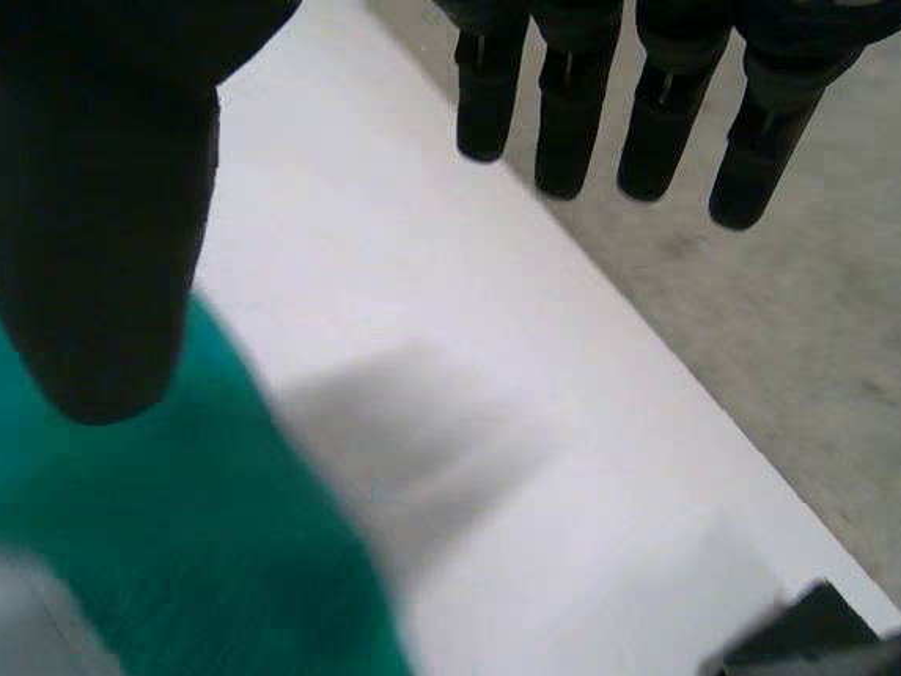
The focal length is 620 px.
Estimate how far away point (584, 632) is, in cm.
26.7
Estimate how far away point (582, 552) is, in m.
0.302
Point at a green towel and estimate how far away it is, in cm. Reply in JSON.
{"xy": [183, 593], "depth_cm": 17.3}
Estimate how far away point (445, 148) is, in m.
0.556
